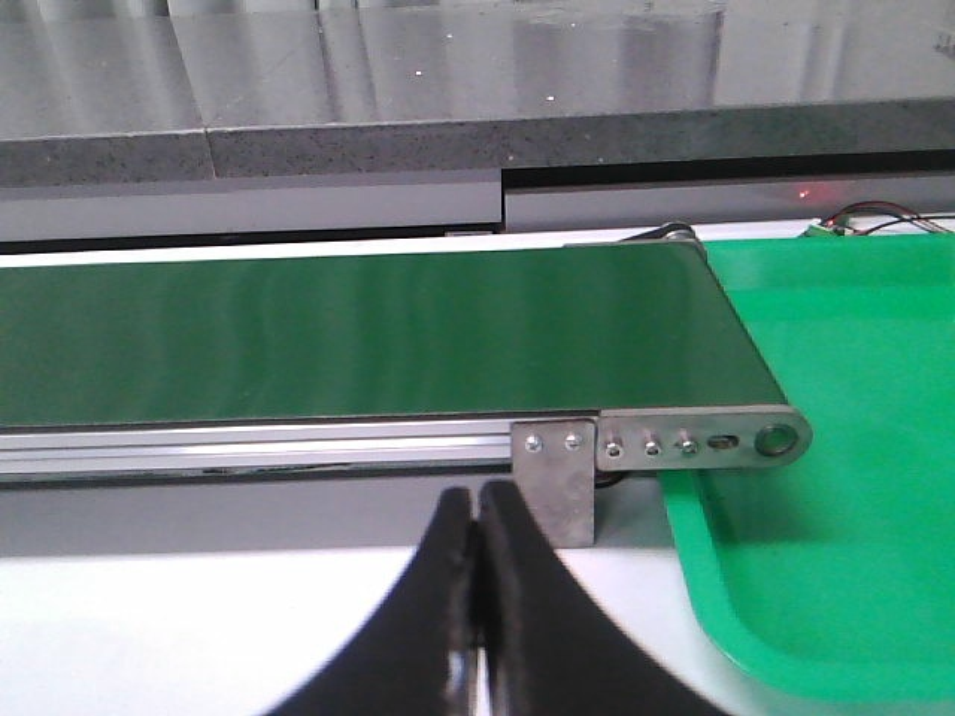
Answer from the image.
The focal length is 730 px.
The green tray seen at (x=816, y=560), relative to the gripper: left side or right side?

That's right.

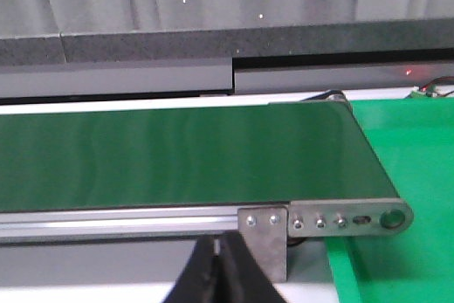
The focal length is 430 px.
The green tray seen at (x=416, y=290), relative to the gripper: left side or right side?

That's right.

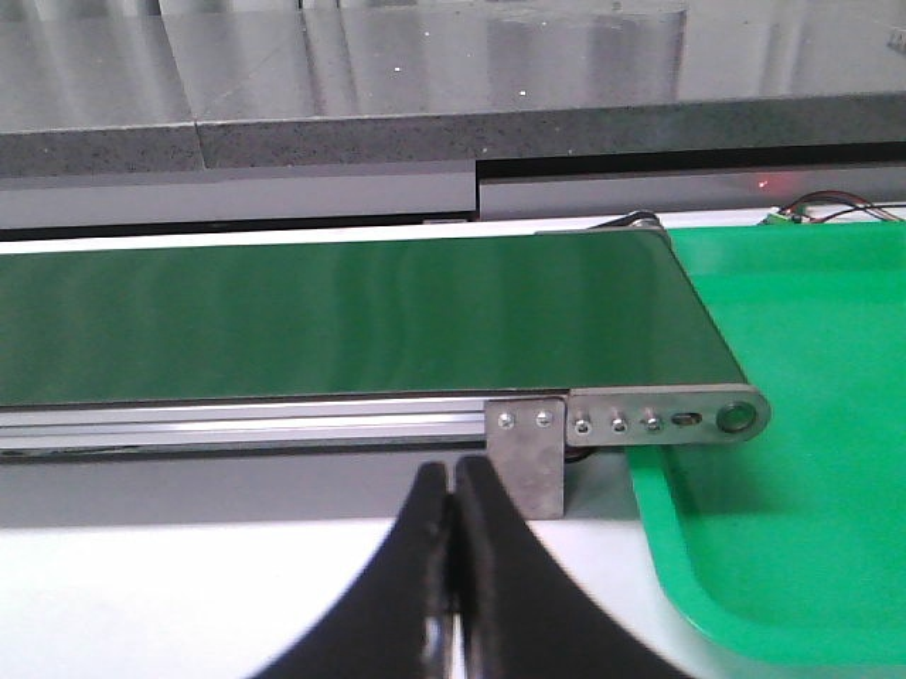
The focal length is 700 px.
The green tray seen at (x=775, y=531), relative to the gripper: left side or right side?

That's right.

